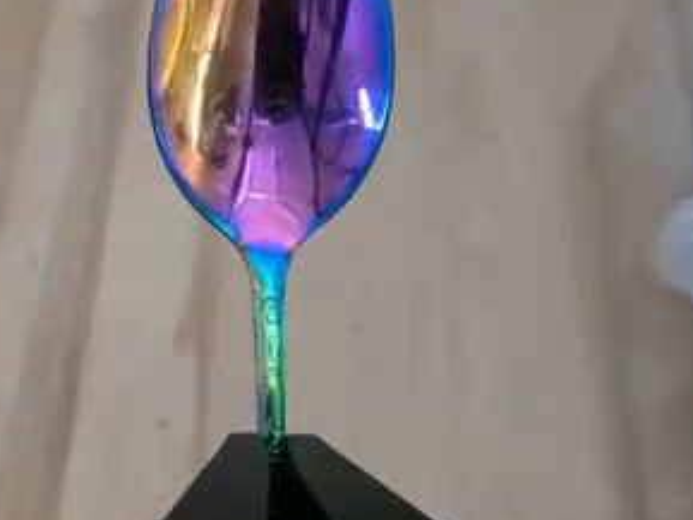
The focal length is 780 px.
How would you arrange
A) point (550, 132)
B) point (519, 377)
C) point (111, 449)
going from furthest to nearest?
point (550, 132) > point (519, 377) > point (111, 449)

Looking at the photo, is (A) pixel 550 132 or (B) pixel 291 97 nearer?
(B) pixel 291 97

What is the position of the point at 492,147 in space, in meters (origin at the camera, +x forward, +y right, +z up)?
(0.357, 0.061, 0.048)

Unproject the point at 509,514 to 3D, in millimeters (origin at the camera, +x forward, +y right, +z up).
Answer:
(271, 55, -88)

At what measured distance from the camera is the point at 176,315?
29.8 centimetres

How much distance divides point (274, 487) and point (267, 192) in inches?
1.65

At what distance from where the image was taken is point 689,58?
39.5 centimetres

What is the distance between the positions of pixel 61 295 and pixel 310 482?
23.9 centimetres

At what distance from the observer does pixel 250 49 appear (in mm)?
109

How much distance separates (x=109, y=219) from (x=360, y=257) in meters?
0.107

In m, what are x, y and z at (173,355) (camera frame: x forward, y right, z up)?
(0.288, -0.067, -0.037)

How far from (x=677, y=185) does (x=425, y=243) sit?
110 mm

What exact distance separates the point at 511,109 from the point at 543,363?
12.5 centimetres

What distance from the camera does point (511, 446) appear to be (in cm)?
28.4

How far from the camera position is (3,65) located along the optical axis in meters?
0.357

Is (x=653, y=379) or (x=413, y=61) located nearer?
(x=653, y=379)

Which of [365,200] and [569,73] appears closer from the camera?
[365,200]

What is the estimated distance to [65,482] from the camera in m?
0.257

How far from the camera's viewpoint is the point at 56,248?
12.09 inches

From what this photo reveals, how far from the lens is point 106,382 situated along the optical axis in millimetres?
279

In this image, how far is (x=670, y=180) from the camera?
35.5 cm

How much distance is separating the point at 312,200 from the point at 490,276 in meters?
0.220

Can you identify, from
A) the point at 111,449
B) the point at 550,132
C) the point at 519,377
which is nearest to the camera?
the point at 111,449
